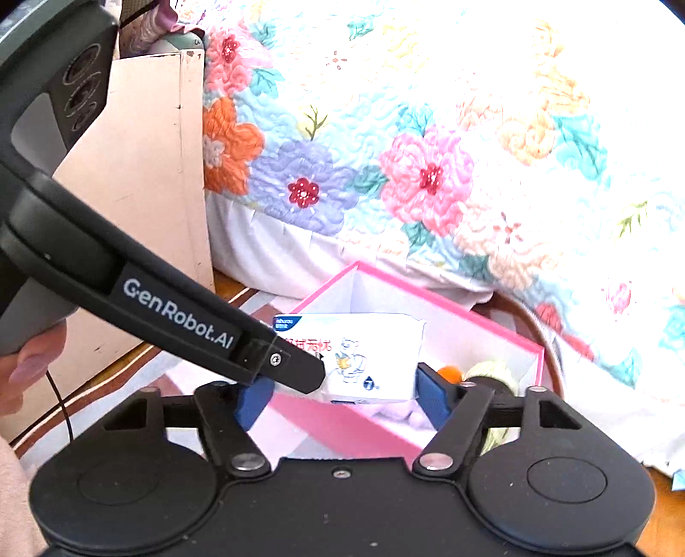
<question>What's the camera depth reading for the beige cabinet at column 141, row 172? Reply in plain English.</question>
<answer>Roughly 0.303 meters.</answer>
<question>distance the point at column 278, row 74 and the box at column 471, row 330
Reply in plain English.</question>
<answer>I'd say 0.437 meters.</answer>
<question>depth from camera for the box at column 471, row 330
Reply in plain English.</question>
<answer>Close to 0.387 meters.</answer>
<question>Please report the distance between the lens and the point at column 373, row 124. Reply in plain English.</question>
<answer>Close to 0.408 meters.</answer>
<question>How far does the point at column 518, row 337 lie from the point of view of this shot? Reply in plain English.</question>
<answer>Roughly 0.351 meters from the viewpoint.</answer>
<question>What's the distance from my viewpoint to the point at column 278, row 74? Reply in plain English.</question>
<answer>Roughly 0.358 meters from the viewpoint.</answer>
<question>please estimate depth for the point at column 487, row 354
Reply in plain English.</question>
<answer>The point at column 487, row 354 sits about 0.388 meters away.</answer>
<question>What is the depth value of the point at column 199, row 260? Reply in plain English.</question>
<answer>Looks like 0.453 meters.</answer>
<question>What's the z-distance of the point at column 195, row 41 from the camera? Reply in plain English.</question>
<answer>0.339 meters or so.</answer>
